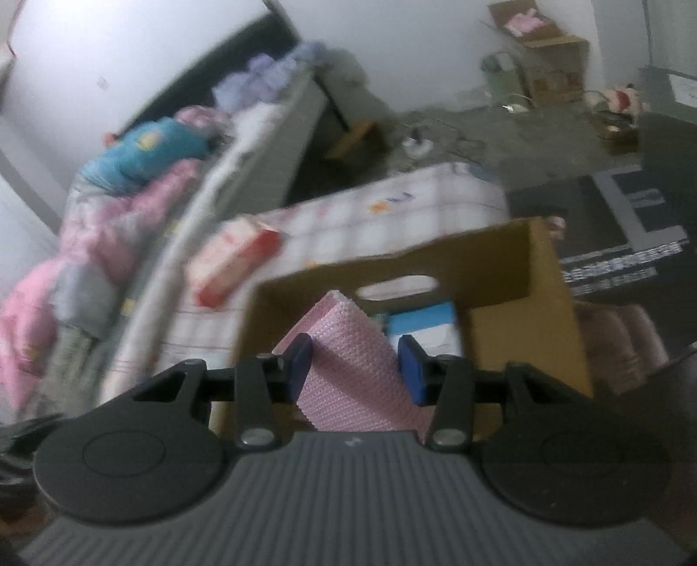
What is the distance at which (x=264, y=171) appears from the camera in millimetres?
1022

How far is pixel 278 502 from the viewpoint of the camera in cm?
4.1

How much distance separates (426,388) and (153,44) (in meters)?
2.428

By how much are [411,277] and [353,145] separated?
120.2 cm

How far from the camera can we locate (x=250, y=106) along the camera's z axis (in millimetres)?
1366

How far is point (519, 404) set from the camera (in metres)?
0.065

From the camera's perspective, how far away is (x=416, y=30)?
4.394 ft

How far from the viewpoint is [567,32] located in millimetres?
898

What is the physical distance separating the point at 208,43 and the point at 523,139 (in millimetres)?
1818

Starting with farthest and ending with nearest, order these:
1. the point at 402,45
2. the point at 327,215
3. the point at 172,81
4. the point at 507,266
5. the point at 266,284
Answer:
1. the point at 172,81
2. the point at 402,45
3. the point at 327,215
4. the point at 266,284
5. the point at 507,266

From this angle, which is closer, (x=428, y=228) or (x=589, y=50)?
(x=428, y=228)

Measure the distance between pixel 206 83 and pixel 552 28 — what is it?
74.55 inches

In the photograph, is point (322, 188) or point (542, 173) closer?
point (542, 173)

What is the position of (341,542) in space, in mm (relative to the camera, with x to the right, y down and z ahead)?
(-2, 38, 33)

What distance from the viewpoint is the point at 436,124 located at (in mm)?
1493

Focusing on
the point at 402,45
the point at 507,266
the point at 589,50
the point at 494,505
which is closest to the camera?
the point at 494,505

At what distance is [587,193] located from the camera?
1.279 ft

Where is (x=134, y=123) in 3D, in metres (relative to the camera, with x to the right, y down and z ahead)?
(-1.629, -1.076, 1.834)

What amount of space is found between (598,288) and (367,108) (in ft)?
5.777

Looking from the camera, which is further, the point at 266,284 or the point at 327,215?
the point at 327,215

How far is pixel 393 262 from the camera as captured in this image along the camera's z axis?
27.9cm

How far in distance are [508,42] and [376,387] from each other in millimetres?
1632

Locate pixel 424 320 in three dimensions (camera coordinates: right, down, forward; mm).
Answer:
(71, 52, 318)
